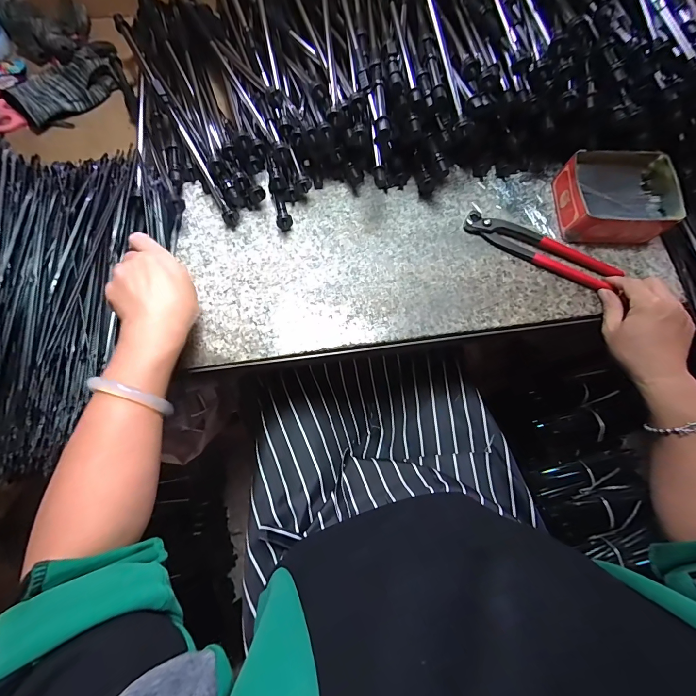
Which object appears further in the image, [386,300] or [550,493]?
[550,493]

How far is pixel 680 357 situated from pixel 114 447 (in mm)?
524

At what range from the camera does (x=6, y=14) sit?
491mm

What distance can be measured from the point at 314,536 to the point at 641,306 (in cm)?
43.4

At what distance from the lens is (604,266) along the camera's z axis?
1.403 ft

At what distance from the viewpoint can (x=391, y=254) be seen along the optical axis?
0.431m

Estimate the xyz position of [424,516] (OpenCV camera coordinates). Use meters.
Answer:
(0.086, 0.189, 0.392)

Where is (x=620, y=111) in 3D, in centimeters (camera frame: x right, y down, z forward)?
(27.7, -24.0, 35.5)

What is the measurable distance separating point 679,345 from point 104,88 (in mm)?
787

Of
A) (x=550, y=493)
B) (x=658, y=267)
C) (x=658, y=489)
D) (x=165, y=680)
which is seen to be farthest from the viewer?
(x=550, y=493)

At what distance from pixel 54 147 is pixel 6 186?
0.153 m

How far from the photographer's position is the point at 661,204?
0.429 m

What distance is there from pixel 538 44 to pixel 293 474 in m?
0.583

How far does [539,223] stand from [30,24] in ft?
2.442

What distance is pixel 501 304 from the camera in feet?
1.369

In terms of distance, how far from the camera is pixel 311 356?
1.301ft

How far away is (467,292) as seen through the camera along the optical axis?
419 mm

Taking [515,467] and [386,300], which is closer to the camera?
[386,300]

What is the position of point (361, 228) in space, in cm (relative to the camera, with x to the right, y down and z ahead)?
(1.7, -15.0, 44.0)

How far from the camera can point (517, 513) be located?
47.3 centimetres

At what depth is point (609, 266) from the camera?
1.399 ft

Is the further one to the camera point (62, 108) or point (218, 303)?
point (62, 108)

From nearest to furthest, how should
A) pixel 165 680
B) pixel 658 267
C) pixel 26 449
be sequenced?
1. pixel 165 680
2. pixel 26 449
3. pixel 658 267
